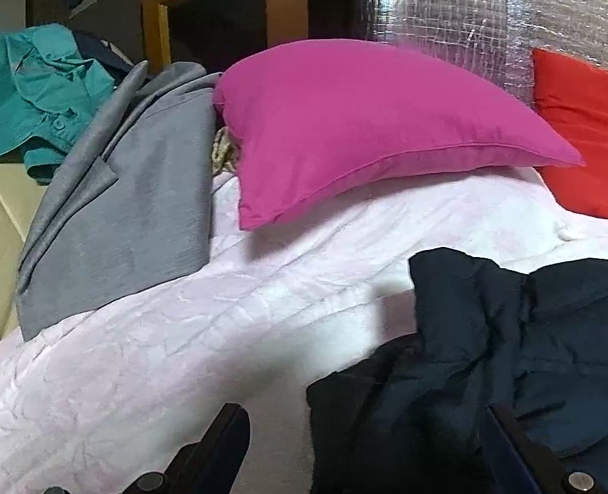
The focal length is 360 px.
Q: Distance of the blanket at [156, 380] relative to the jacket at [599, 380] (cm)?
A: 30.5cm
Q: Which is the more faraway one, pixel [143, 386] or the jacket at [599, 380]?
A: pixel [143, 386]
Q: distance pixel [296, 70] and the magenta pillow at [363, 132]
(Unit: cm)
A: 11.5cm
Q: Estimate the camera's range to the magenta pillow at [363, 132]. (Unit: cm)
A: 30.3cm
